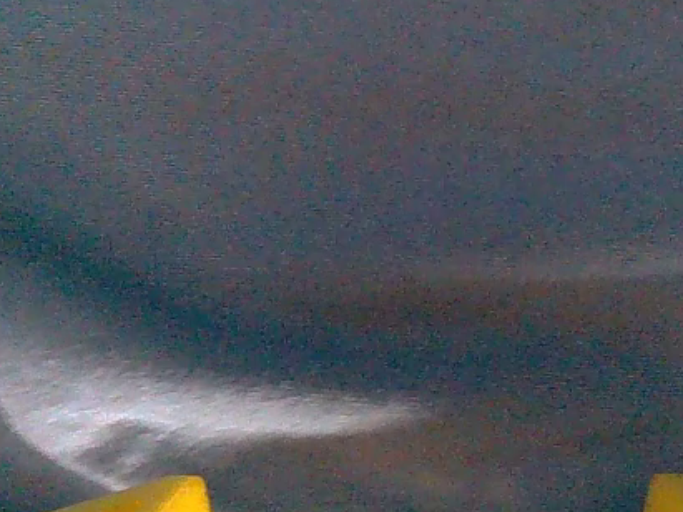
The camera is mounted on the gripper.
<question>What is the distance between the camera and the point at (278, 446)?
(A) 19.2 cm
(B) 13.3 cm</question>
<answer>(B) 13.3 cm</answer>
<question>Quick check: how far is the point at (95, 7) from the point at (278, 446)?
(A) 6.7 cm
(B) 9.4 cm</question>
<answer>(B) 9.4 cm</answer>
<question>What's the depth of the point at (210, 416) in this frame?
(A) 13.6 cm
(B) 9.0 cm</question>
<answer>(A) 13.6 cm</answer>
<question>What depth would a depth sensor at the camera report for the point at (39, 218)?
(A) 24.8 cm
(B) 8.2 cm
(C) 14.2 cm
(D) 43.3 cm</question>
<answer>(C) 14.2 cm</answer>
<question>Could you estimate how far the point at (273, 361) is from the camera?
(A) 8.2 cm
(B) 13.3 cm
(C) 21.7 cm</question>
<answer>(B) 13.3 cm</answer>
